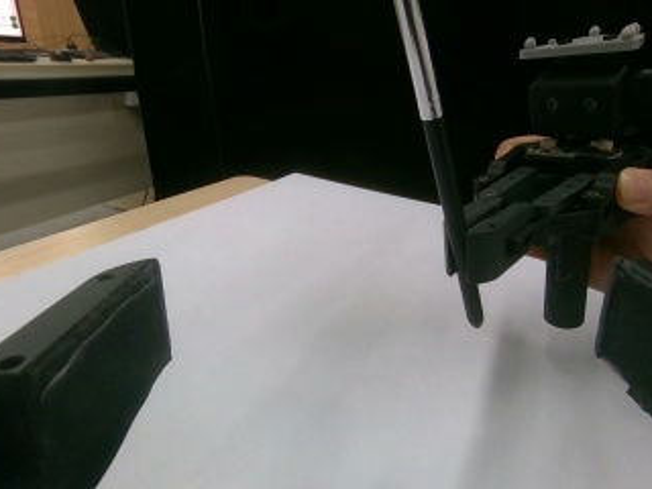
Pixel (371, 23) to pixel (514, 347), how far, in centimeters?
113.2
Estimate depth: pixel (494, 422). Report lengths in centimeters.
25.2
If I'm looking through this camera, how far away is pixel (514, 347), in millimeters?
316
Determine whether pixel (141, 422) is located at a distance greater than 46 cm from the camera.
Nope
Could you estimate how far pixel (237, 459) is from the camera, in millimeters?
219
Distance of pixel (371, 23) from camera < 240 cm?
Yep
